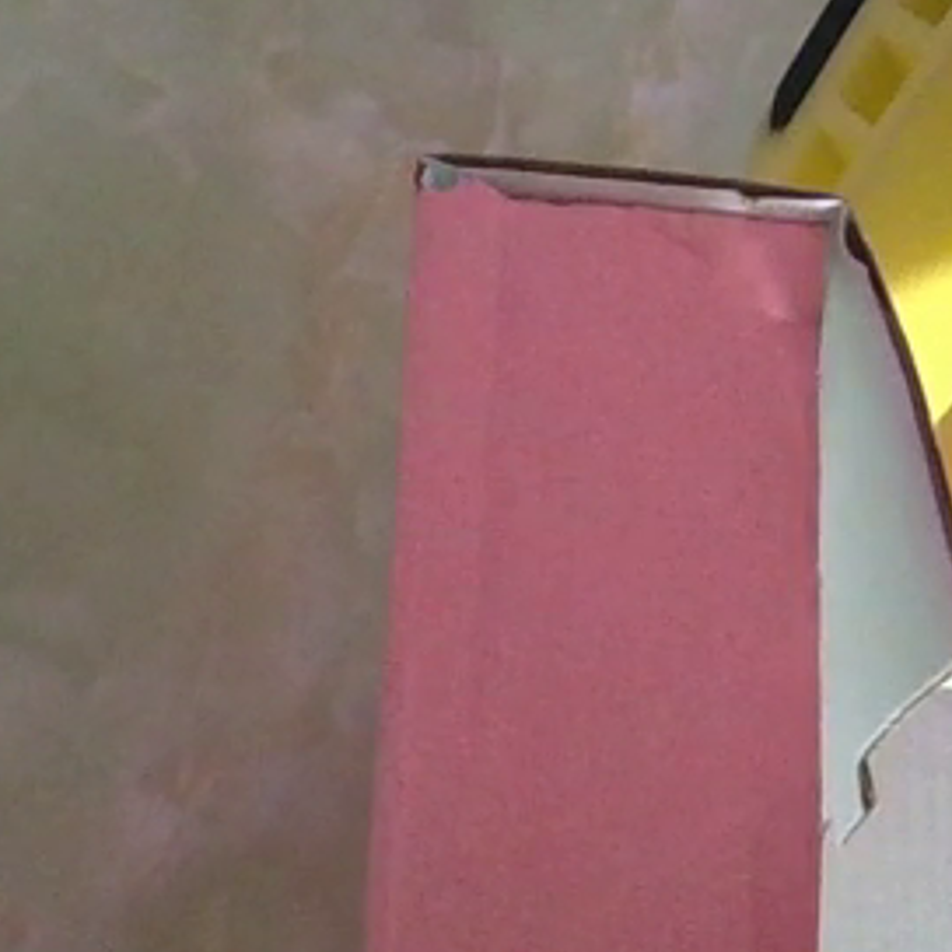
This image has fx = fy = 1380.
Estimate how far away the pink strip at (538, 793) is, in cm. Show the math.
Real size: about 2.5 cm
Endpoints: (381, 787), (818, 806)
Apparent size = sqrt((818 - 381)^2 + (806 - 787)^2) = 437 px
Depth = focal length * real size / apparent size = 1380 * 2.5 / 437 = 7.9 cm
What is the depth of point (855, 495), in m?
0.093
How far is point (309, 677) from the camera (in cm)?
20.0
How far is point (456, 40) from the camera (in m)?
0.233
